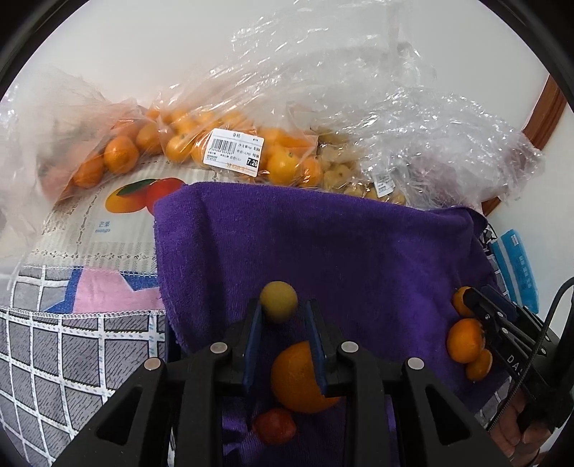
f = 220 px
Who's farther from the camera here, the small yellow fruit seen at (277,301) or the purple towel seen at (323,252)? Looks like the purple towel.
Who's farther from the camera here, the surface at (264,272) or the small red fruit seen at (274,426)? Looks like the surface at (264,272).
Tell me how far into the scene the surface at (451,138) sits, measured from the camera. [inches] Depth: 6.4in.
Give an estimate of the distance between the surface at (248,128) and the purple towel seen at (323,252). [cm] I get 13.1cm.
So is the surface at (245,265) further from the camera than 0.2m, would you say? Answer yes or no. No.
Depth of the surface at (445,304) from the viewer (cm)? 17.4cm, roughly.
